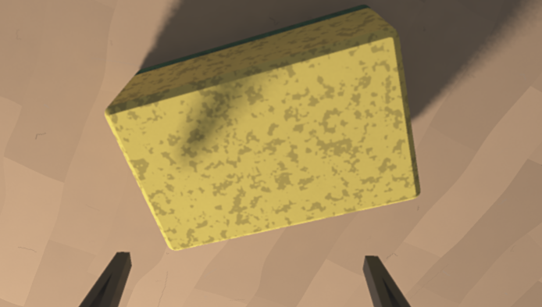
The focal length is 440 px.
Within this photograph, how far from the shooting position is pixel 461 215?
0.190m

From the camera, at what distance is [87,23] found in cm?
15.1

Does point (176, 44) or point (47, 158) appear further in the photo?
point (47, 158)

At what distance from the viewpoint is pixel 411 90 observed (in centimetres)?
16.4

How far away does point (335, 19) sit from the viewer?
0.141 meters

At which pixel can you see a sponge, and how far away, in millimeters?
(271,130), 128 millimeters

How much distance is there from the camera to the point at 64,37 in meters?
0.153

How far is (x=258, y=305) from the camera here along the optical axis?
0.214 meters

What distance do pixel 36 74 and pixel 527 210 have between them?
20.2cm

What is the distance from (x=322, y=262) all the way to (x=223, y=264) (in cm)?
4.5

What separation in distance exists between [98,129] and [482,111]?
5.73 inches

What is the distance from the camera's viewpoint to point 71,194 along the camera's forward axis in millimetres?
184

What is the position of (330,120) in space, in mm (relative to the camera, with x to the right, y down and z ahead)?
(17, -9, 127)

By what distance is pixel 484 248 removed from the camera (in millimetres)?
198

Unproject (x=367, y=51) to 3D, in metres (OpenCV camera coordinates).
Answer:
(0.025, -0.027, 0.118)

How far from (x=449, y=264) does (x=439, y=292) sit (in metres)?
0.017
